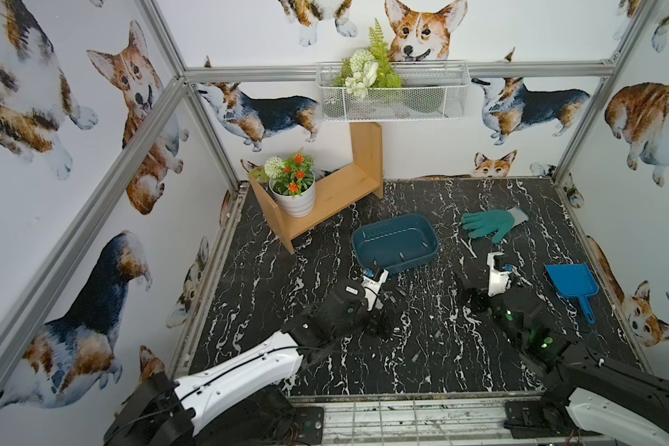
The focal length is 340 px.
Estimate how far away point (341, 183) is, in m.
1.154
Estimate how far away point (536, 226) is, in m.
1.116
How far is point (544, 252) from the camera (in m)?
1.046
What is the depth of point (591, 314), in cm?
89.7
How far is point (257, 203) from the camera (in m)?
1.037
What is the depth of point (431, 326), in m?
0.899
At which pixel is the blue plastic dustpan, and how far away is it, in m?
(576, 279), 0.974 m
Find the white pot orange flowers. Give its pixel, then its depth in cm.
(292, 184), 94.5 cm
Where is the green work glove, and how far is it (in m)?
(500, 222), 1.104 m
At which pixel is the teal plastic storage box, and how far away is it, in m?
(381, 246), 1.076 m
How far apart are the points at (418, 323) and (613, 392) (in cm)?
46.3
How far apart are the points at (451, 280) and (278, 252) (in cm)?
53.1
